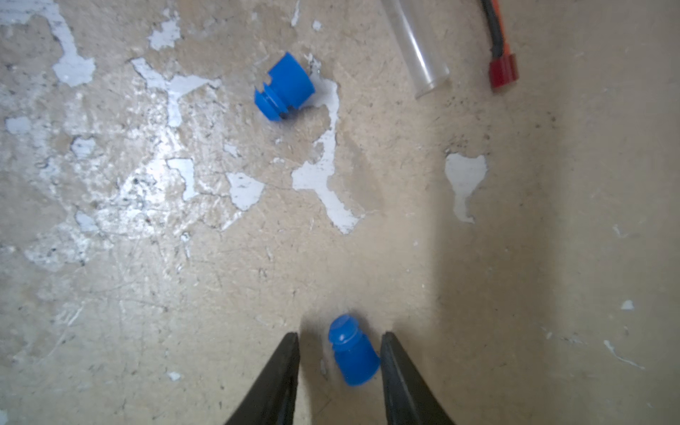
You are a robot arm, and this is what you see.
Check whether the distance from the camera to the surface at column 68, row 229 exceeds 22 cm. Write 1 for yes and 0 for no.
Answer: 0
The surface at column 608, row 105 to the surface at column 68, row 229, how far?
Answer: roughly 24.6 cm
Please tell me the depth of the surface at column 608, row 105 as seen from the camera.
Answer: roughly 11.9 cm
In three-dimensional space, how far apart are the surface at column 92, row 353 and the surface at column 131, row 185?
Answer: roughly 6.2 cm
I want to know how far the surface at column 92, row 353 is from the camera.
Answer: roughly 9.1 cm
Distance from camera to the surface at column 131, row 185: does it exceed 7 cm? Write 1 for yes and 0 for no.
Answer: 1
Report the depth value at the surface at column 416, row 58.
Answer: roughly 10.2 cm
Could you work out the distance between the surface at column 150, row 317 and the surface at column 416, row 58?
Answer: roughly 14.7 cm
